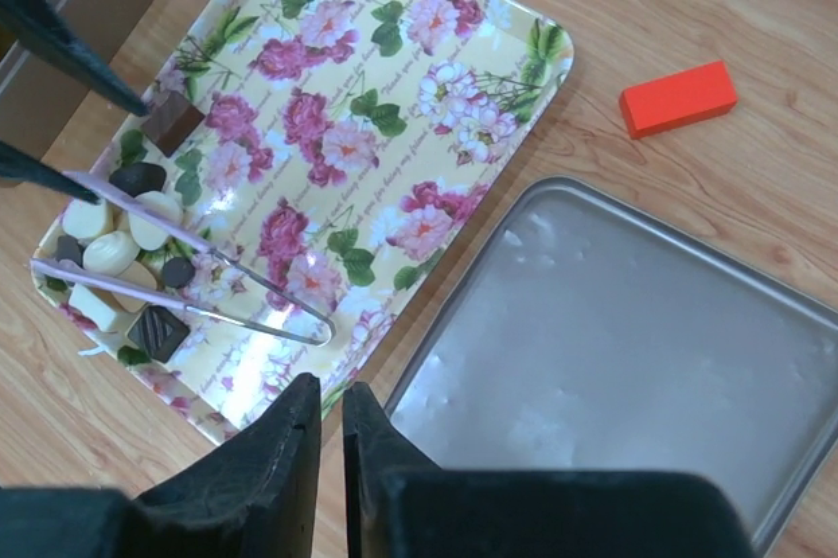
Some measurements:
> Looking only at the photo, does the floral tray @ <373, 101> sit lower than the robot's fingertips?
No.
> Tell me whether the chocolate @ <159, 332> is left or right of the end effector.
Pretty sure it's left.
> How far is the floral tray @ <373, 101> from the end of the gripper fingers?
It's 9.5 in.
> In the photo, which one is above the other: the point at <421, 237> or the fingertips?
The point at <421, 237> appears above the fingertips in the photo.
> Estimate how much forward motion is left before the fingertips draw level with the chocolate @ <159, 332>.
The chocolate @ <159, 332> is 5.0 in ahead.
